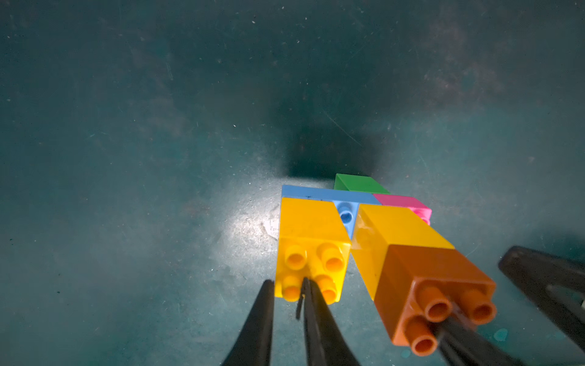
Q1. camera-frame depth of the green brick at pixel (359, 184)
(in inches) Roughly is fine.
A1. Roughly 6in.

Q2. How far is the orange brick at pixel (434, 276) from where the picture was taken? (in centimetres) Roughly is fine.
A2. Roughly 7cm.

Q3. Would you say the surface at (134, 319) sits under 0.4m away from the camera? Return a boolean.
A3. True

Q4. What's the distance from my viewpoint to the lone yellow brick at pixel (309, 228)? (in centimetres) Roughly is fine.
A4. Roughly 10cm.

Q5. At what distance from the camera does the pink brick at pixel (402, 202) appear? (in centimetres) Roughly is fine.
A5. Roughly 13cm.

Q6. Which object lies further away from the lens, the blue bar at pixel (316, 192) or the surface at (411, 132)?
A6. The surface at (411, 132).

